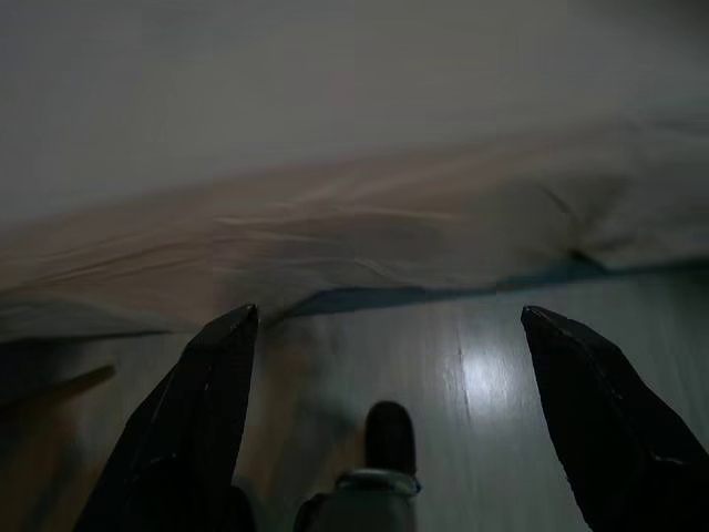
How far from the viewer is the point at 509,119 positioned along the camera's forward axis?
232 millimetres

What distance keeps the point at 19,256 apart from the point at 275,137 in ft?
0.664

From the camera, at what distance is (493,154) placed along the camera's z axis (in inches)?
9.46

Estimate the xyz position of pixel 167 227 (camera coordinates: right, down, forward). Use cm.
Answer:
(-11.9, -2.0, 28.1)

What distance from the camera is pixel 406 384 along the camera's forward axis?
636 mm

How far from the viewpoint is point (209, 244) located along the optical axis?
11.75 inches

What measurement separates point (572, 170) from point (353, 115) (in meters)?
0.124

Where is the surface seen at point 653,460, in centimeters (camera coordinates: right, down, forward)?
(4.4, 3.0, 6.5)

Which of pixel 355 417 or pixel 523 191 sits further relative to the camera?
pixel 355 417

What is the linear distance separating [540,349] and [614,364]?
0.078 feet

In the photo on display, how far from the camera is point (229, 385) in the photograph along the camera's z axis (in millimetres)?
87

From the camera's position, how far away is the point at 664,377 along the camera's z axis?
61.1 cm

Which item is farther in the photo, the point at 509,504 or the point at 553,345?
the point at 509,504

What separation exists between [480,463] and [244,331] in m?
0.596

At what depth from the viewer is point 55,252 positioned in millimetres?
298

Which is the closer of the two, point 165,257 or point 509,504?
point 165,257

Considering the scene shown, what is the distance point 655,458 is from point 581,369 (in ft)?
0.067

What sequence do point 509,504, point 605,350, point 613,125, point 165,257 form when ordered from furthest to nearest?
point 509,504 > point 165,257 > point 613,125 > point 605,350

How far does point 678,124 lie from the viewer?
0.214 meters

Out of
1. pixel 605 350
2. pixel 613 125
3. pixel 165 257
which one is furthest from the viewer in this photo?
pixel 165 257

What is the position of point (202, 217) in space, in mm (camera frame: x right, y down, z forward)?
(-94, -25, 273)

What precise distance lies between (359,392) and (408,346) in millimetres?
98

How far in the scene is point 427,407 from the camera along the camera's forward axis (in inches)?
24.56
